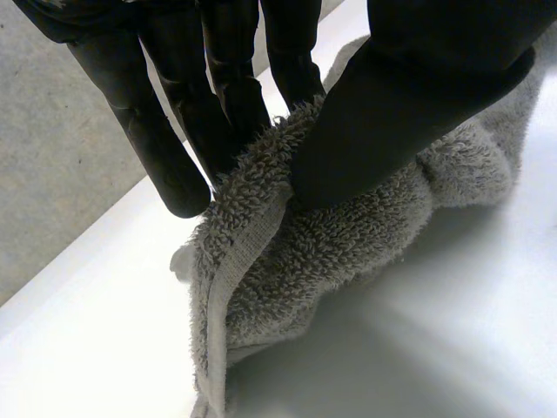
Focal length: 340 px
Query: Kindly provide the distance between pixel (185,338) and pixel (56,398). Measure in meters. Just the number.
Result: 0.154
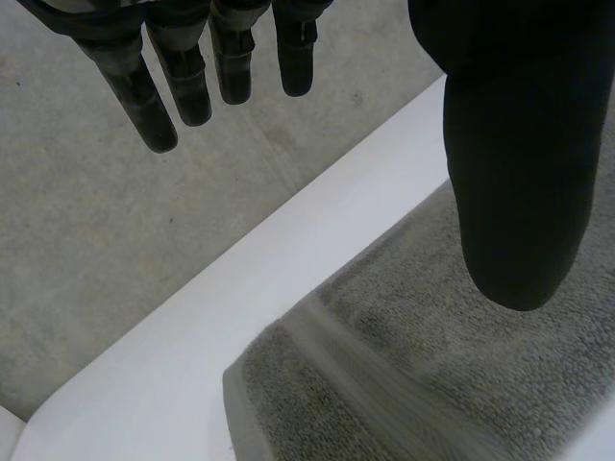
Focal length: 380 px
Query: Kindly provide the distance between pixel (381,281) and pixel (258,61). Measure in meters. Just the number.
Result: 0.496
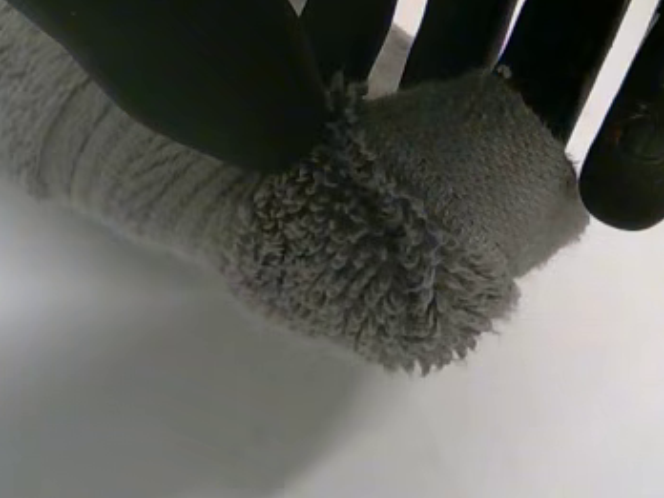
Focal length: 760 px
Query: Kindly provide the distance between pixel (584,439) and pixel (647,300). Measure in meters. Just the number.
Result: 0.095
